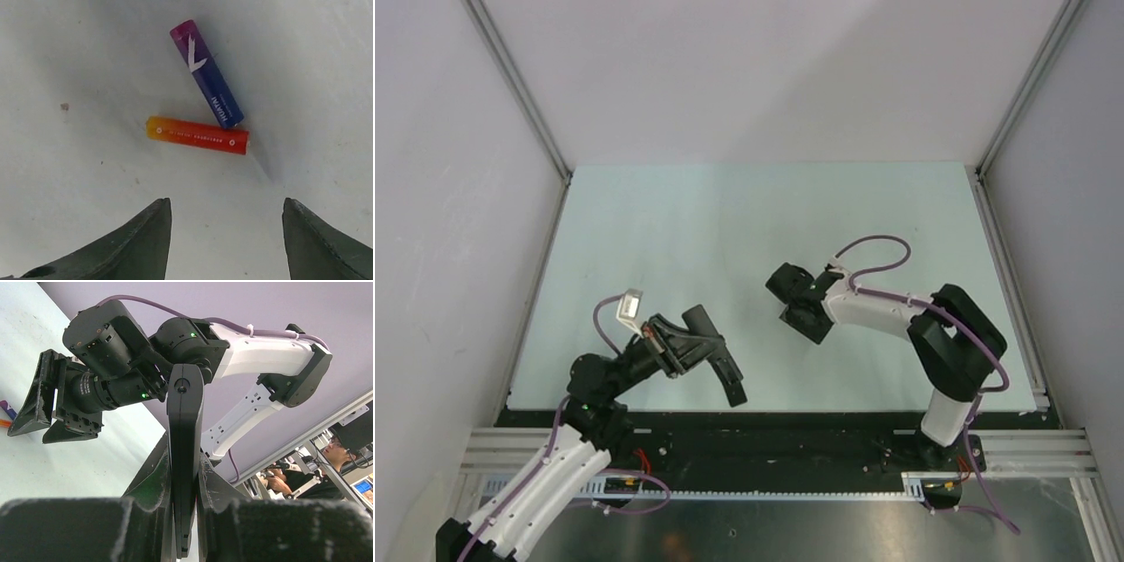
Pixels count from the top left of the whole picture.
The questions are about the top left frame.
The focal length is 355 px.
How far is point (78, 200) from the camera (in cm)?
18.5
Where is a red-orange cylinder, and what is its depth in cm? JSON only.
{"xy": [197, 135], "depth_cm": 14.8}
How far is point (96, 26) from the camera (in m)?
0.14
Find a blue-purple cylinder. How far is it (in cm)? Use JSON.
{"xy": [206, 72], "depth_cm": 13.6}
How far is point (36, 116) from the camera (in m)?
0.17
